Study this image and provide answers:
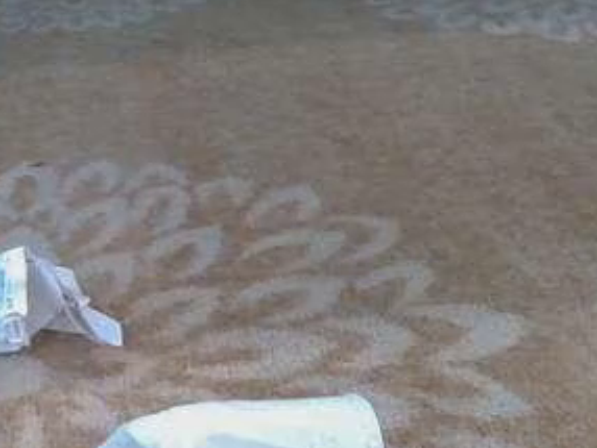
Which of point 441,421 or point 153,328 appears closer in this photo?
point 441,421

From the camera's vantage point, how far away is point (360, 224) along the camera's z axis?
47.3 cm

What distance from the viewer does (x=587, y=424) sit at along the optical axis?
1.113 feet

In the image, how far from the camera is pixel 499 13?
32.32 inches

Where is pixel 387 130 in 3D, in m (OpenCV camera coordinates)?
(0.058, -0.063, 0.587)

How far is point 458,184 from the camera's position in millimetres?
519

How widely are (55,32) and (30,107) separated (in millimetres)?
188

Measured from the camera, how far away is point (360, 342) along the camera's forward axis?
37.9 cm

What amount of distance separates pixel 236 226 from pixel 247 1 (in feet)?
1.501

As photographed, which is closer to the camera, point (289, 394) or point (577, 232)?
point (289, 394)

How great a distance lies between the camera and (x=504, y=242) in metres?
0.461

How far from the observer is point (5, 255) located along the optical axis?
352 mm

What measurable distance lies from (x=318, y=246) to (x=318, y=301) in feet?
0.167

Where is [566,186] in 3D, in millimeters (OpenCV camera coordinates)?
(155, -20, 520)

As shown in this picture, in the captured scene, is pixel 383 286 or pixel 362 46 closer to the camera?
pixel 383 286

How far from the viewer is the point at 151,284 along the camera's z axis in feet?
1.351

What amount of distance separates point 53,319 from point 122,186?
16.0cm

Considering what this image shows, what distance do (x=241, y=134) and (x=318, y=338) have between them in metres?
0.234

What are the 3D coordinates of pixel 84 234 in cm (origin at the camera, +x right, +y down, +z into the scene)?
(-12.1, 0.5, 45.4)

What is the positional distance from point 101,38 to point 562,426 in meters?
0.566

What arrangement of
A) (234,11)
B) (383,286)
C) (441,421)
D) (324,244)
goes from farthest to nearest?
(234,11), (324,244), (383,286), (441,421)

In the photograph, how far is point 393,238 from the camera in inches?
18.09

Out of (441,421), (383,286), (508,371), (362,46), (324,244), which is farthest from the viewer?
(362,46)
